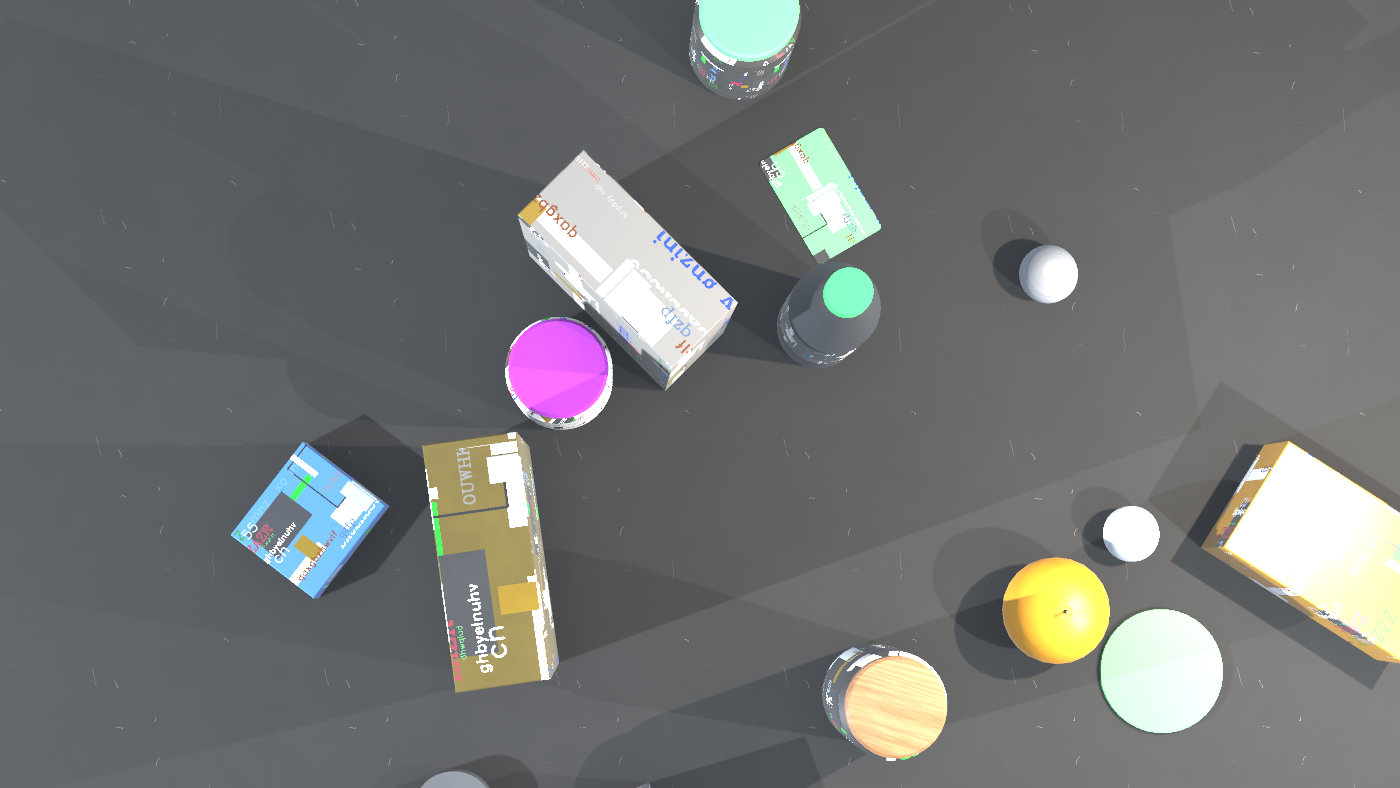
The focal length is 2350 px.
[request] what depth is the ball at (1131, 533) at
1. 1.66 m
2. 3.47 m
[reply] 1.
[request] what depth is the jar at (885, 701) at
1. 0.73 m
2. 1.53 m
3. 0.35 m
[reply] 2.
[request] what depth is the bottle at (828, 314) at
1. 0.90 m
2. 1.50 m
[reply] 2.
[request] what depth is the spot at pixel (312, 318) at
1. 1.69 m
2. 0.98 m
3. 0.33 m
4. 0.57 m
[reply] 1.
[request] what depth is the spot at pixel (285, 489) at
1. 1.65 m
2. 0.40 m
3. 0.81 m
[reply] 1.
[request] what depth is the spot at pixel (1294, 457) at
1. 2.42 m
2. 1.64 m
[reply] 2.
